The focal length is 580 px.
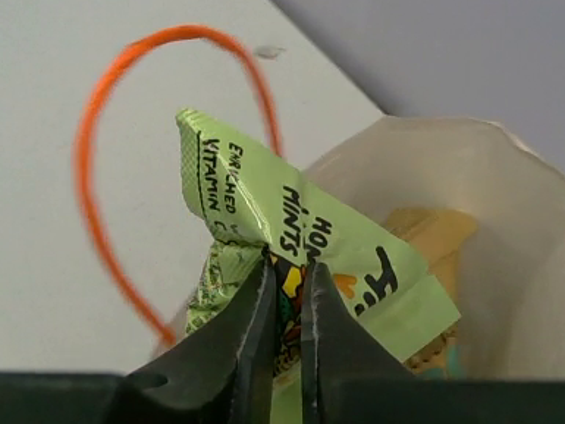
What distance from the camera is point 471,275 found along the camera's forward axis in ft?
0.987

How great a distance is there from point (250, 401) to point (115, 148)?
0.530 m

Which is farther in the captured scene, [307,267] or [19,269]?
[19,269]

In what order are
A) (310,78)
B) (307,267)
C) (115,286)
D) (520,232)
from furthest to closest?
(310,78), (115,286), (520,232), (307,267)

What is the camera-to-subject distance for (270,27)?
2.241 ft

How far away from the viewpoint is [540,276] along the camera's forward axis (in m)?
0.288

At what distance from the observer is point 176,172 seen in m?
0.575

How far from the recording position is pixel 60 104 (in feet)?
2.034

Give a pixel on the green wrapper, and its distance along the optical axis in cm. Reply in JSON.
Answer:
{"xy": [288, 212], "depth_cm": 14.5}

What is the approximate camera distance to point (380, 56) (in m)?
0.581

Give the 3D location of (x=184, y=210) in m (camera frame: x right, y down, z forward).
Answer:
(-0.093, -0.001, 0.553)

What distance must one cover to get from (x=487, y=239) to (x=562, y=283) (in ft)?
0.146

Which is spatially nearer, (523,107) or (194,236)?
(523,107)

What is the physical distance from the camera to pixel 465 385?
33mm

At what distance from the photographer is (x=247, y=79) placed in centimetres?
63.9

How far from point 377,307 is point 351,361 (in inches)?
3.03

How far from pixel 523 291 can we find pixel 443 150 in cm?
9.1

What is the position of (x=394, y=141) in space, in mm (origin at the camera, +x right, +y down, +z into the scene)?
(53, -33, 270)
